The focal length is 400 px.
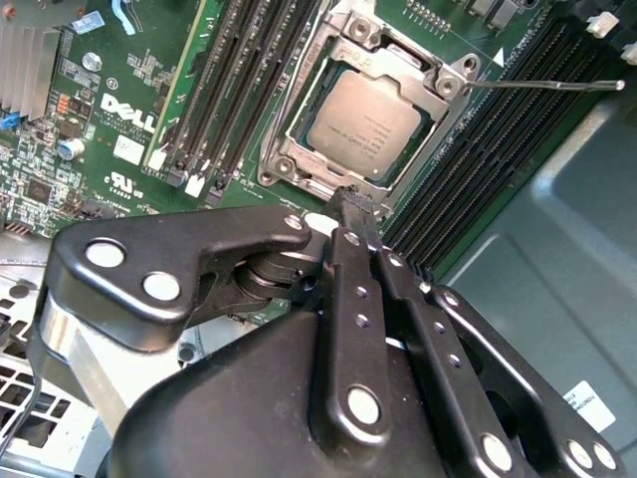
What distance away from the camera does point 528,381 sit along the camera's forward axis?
9.6 centimetres

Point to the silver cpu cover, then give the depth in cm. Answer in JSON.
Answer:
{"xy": [298, 150], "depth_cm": 18.9}

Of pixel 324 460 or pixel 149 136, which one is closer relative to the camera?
pixel 324 460

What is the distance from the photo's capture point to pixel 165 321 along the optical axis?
0.214ft

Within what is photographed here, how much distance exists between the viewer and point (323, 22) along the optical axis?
16.6 cm

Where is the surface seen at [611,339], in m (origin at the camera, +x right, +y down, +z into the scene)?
(0.101, 0.035, 0.134)

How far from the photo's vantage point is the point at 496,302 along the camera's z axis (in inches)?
7.50

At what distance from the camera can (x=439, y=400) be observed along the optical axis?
0.246ft

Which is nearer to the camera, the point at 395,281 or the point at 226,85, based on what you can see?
the point at 395,281

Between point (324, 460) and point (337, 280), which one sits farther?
point (337, 280)

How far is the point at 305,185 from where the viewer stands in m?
0.199

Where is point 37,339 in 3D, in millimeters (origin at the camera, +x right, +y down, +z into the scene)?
(-55, 20, 76)

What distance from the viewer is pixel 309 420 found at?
62mm

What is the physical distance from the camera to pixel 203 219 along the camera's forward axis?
0.094 meters

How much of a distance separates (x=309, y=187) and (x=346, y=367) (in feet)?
0.457

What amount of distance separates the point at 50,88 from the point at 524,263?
0.774ft

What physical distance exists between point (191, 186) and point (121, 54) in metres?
0.065

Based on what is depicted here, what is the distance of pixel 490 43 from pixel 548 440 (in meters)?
0.158
